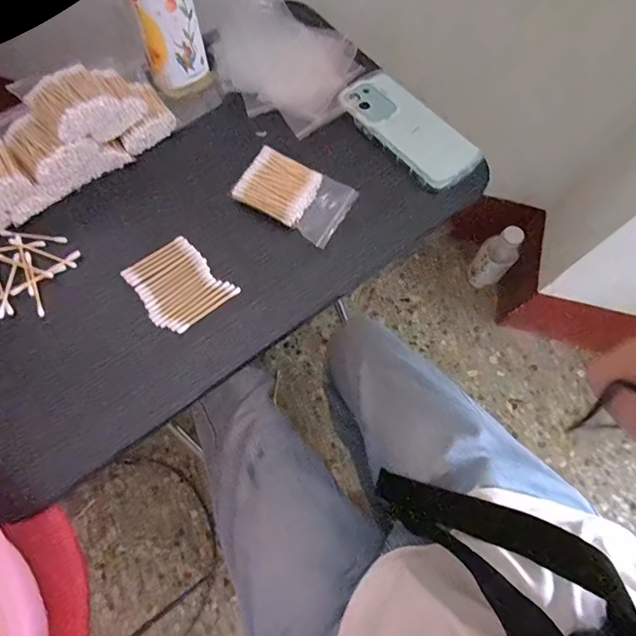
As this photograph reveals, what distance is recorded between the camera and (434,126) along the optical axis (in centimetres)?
46.8

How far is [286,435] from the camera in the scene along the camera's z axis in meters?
0.563

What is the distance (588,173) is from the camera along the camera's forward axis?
0.601 meters

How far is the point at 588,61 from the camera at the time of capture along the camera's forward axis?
49.1 cm

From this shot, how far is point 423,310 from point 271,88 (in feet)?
1.940

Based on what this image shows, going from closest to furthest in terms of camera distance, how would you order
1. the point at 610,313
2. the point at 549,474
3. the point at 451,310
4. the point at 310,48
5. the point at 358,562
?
the point at 358,562
the point at 549,474
the point at 310,48
the point at 610,313
the point at 451,310

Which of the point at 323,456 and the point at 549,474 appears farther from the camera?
the point at 323,456

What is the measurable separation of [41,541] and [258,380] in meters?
0.324

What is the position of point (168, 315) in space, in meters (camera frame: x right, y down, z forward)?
(-0.141, -0.002, 0.393)

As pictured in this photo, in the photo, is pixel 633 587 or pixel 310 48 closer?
pixel 633 587

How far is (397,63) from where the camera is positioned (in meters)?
0.656

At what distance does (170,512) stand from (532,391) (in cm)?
76.1

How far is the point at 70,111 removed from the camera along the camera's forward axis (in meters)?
0.384

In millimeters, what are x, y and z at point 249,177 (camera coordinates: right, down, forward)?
(-70, -143, 430)

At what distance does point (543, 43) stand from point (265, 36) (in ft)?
1.104

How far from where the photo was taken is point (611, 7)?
1.421 ft

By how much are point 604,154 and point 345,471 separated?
2.140ft

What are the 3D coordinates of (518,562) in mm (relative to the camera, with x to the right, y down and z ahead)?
(153, 186, 321)

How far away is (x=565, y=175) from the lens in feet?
2.071

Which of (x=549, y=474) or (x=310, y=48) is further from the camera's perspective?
(x=310, y=48)

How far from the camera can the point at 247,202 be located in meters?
0.429

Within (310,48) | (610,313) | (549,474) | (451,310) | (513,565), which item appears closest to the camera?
(513,565)

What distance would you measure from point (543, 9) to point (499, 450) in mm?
497
